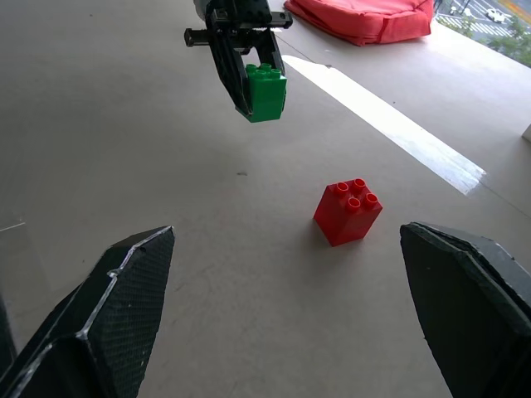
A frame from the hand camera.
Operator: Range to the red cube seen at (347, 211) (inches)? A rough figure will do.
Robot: 9 inches
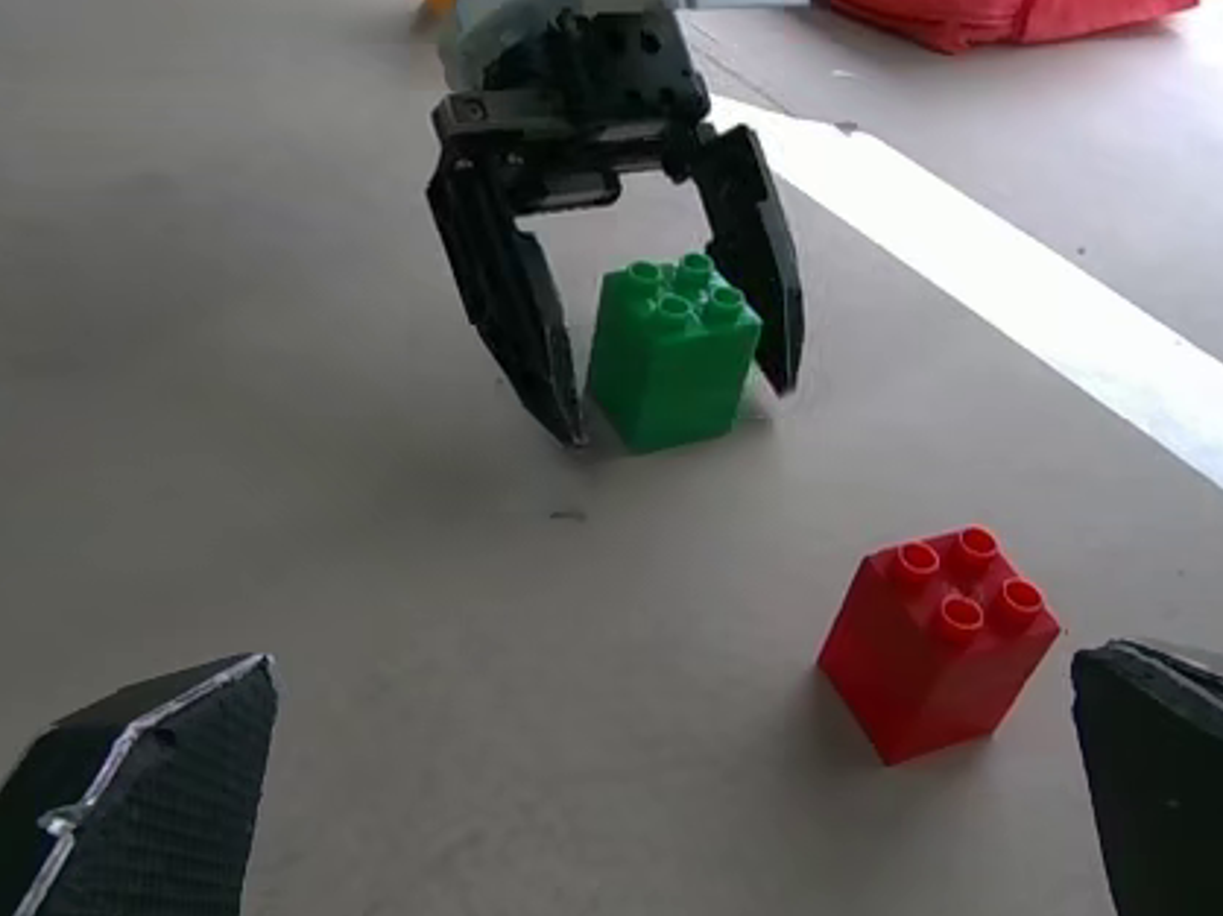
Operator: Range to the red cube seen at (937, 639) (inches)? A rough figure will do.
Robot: 9 inches
